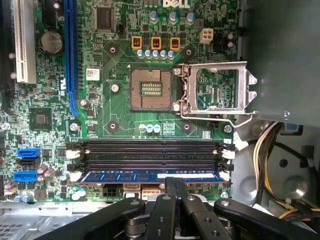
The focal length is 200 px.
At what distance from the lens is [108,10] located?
0.618 ft

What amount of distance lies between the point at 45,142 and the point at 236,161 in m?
0.203

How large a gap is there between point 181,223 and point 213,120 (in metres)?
0.117

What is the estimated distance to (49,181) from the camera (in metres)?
0.202

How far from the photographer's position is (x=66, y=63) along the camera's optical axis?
183 millimetres

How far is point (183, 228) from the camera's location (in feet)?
0.350

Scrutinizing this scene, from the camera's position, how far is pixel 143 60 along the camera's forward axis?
19.4 cm

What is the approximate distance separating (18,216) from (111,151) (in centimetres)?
12.9

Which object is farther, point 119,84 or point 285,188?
point 285,188

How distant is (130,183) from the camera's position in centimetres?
18.0

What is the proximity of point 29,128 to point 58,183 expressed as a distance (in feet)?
0.207

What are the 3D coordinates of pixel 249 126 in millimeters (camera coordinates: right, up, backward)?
(98, -5, -215)

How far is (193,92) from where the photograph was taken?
19.4 centimetres

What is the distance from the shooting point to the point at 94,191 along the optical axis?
205 millimetres

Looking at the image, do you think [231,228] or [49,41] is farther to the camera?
[49,41]

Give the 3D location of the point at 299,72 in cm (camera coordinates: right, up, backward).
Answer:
(9.0, 3.2, -12.6)

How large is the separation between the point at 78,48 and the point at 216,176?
0.182 metres

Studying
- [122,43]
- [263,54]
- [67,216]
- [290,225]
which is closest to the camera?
[290,225]

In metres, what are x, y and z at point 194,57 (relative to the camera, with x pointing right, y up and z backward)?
(0.034, 0.064, -0.196)

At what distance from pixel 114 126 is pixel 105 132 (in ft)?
0.037

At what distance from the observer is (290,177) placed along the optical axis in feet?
0.736

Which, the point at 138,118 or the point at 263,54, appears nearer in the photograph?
the point at 263,54

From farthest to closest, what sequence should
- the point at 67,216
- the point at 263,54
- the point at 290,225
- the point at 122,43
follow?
the point at 67,216, the point at 122,43, the point at 263,54, the point at 290,225
